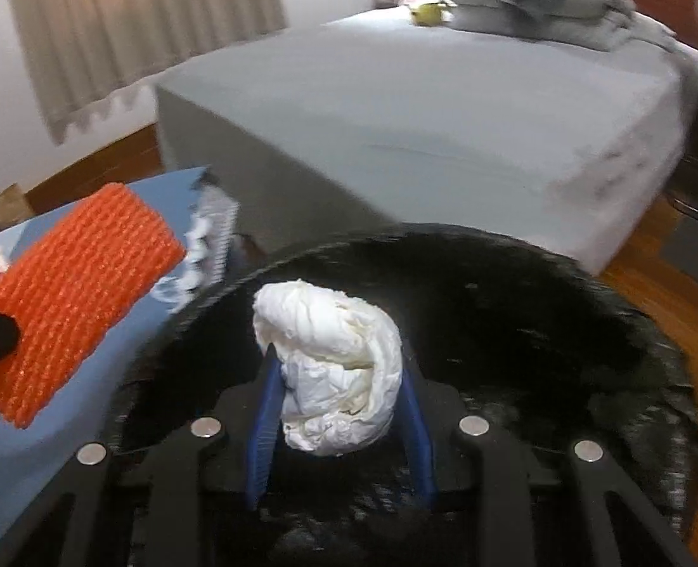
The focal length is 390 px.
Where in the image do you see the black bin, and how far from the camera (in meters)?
(559, 328), 0.241 meters

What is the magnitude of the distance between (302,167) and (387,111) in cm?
17.7

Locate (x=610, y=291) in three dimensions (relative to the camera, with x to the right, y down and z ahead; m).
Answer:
(0.170, 0.008, 0.212)

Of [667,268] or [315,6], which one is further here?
[315,6]

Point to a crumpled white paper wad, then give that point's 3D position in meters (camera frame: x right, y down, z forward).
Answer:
[331,366], at (-0.005, 0.023, 0.109)

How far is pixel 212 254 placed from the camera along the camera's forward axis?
16.12 inches

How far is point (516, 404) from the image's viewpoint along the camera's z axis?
11.53 inches

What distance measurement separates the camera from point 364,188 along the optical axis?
0.509 m

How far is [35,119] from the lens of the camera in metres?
1.493

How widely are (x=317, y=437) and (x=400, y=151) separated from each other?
18.92 inches

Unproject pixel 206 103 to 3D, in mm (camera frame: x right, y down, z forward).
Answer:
(-410, -511, 982)

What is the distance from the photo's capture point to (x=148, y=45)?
163.6cm

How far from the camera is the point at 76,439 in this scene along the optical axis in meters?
0.210

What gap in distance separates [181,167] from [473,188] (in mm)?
1558

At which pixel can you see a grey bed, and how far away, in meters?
[433,125], 0.553 meters

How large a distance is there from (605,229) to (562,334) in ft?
1.764

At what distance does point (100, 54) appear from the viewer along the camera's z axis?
1498 millimetres

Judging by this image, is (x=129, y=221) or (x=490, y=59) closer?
(x=129, y=221)

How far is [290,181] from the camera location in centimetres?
68.0

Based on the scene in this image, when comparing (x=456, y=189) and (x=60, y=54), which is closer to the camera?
(x=456, y=189)
